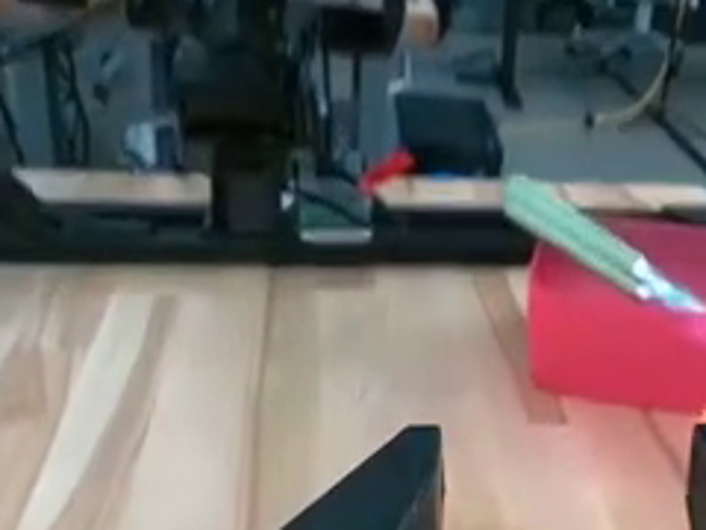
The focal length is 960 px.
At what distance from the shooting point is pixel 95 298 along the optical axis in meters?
0.637

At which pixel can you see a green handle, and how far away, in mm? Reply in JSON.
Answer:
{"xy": [580, 239], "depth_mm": 573}

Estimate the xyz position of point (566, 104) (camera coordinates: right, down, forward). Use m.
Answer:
(0.933, -0.698, 4.146)

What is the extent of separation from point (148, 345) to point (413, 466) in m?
0.505

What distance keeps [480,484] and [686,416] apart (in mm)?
137

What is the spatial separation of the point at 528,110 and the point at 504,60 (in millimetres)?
274

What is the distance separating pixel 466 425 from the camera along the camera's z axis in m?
0.507

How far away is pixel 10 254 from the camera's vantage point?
0.676 metres

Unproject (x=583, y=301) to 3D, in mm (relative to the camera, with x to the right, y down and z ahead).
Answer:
(124, 19, 504)

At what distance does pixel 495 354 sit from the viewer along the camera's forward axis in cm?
57.9

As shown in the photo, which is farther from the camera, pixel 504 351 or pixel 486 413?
pixel 504 351

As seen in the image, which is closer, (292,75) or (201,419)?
(201,419)

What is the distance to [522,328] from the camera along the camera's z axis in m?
0.607

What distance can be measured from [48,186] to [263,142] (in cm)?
25.4

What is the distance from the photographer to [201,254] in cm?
67.7

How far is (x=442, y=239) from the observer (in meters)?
0.694

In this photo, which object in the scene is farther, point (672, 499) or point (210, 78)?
point (210, 78)

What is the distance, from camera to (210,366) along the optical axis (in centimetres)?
56.1
